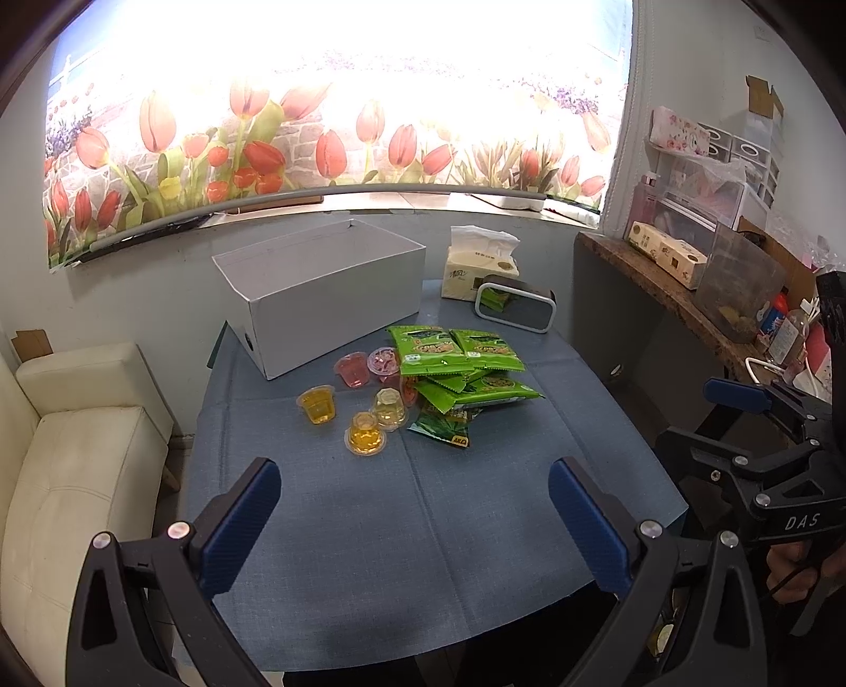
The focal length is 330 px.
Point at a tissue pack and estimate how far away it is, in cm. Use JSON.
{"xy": [481, 270], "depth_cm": 56.2}
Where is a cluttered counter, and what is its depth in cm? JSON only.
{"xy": [687, 307], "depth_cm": 49.9}
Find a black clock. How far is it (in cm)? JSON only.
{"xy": [515, 304], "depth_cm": 53.1}
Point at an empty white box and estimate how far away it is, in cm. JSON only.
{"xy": [322, 307], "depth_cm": 40.9}
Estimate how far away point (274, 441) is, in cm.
33.6
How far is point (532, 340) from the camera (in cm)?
53.1
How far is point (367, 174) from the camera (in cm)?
57.0
